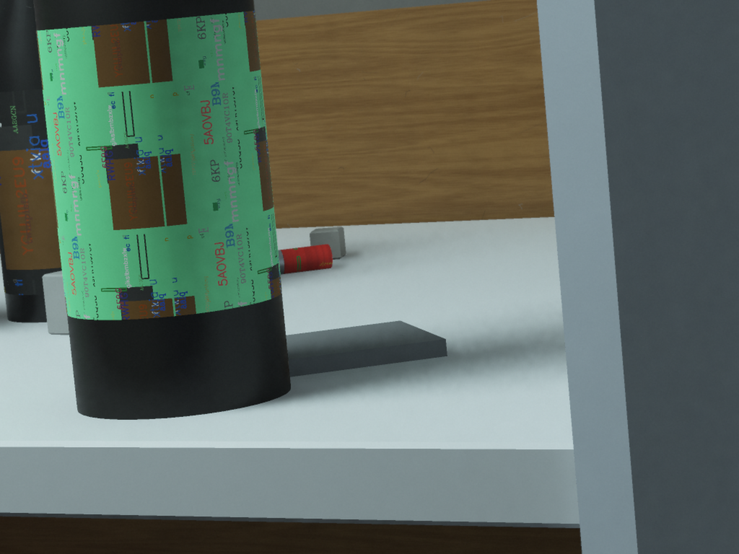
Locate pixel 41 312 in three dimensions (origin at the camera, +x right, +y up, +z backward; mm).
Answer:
(-174, -19, -1266)

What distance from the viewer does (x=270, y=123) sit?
165.8cm

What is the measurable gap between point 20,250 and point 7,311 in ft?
0.133

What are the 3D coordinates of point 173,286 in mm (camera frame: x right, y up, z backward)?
(-76, -4, -932)

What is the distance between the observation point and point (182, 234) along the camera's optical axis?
3.052ft

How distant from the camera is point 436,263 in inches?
53.88

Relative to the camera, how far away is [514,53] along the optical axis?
157.0 cm

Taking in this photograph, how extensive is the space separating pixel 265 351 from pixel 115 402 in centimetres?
6.3

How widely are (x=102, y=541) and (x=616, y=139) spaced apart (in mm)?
1047

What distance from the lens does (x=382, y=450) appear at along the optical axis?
847 millimetres

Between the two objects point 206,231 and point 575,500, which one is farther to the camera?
point 206,231

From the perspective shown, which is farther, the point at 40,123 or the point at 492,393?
the point at 40,123

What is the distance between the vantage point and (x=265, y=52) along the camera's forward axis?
5.416 ft

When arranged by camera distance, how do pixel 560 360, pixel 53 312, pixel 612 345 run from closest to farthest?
pixel 612 345
pixel 560 360
pixel 53 312

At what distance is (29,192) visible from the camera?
125.8cm

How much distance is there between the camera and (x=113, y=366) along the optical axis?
0.942 m

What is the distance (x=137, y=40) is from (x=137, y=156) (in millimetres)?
45
